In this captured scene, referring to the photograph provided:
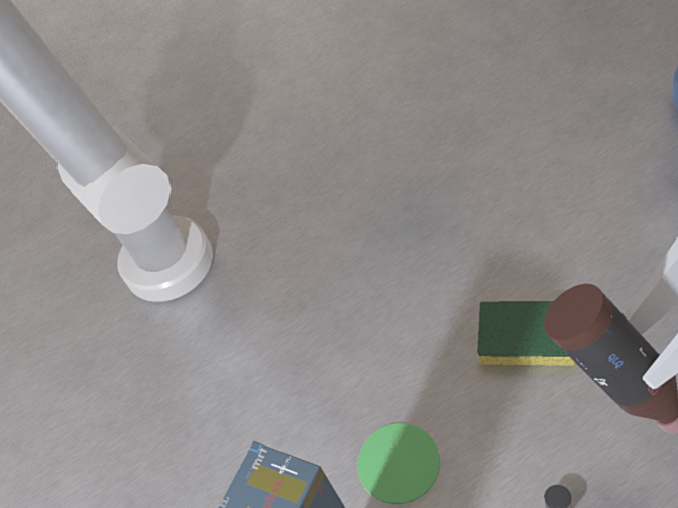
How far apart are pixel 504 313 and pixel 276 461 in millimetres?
421

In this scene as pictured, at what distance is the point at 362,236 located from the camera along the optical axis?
1.135 metres

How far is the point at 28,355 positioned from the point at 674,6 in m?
1.015

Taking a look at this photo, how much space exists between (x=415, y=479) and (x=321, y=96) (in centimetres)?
61.8

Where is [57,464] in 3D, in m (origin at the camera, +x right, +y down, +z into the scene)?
(-0.328, 0.245, 1.037)

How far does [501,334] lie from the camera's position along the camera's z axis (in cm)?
97.6

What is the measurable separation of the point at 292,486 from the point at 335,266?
50.5 cm

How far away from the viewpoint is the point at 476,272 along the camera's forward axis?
3.489ft

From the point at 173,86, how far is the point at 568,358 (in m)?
0.777

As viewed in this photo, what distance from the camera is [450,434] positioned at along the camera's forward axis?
0.948m

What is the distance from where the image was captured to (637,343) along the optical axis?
2.346 feet

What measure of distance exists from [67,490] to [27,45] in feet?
1.628

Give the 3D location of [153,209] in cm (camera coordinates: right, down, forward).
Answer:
(-21.6, -5.3, 103.7)

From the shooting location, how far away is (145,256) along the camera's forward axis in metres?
1.104

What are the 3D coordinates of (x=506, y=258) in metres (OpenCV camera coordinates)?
(0.204, 0.006, 1.066)

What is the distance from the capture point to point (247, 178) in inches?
48.88

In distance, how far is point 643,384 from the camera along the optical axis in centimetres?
72.3

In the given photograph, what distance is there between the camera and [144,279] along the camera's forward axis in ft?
3.698
